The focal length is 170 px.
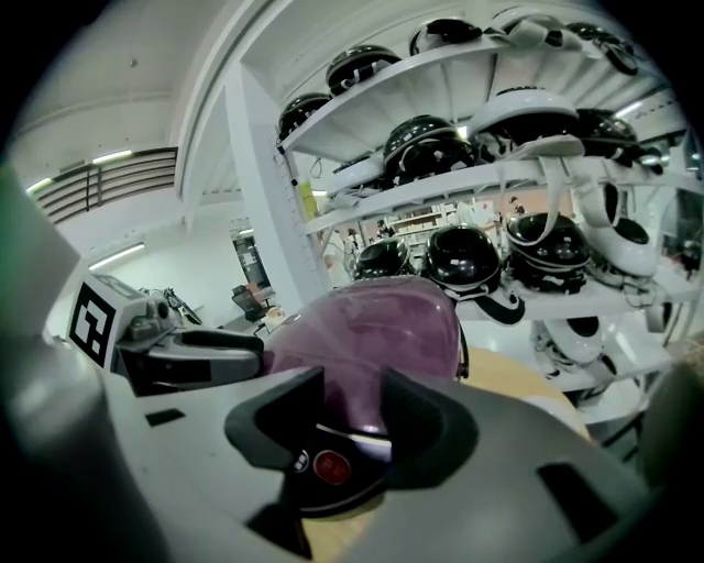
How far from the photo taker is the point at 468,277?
1.648ft

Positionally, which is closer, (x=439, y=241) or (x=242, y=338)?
(x=242, y=338)

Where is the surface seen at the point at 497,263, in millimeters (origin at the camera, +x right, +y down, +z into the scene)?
(522, -74, 487)

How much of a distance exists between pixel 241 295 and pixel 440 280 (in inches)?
145.22

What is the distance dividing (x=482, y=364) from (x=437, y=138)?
59.6cm

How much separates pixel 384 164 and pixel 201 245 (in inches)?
166.30

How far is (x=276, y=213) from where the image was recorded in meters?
0.682

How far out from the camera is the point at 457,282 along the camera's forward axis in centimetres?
52.4

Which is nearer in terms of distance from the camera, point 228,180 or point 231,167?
point 231,167

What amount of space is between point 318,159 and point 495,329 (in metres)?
1.172

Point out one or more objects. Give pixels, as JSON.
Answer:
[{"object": "red button", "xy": [330, 466]}, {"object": "lid", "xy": [369, 329]}]

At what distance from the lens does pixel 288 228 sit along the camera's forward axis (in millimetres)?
730

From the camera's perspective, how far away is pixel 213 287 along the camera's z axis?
10.272ft

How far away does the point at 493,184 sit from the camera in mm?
327

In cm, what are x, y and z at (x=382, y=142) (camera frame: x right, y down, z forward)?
(17.7, -86.1, 82.3)

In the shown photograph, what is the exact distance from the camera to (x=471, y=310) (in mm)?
481

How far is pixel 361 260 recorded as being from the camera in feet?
2.829

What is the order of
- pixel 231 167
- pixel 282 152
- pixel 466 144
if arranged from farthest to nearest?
1. pixel 231 167
2. pixel 282 152
3. pixel 466 144
